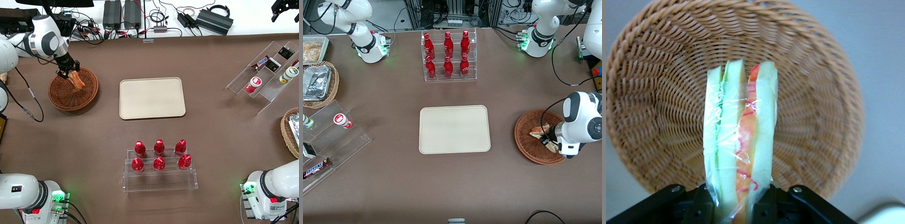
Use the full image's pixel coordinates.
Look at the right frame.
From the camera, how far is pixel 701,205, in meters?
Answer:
0.093 meters.
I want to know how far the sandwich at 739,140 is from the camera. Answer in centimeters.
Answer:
10.8 centimeters.
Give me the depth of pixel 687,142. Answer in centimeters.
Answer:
26.0 centimeters.
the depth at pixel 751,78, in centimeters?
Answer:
12.1 centimeters.
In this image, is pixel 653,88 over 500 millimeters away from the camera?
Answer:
No.
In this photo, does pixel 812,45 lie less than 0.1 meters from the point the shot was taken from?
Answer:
No.
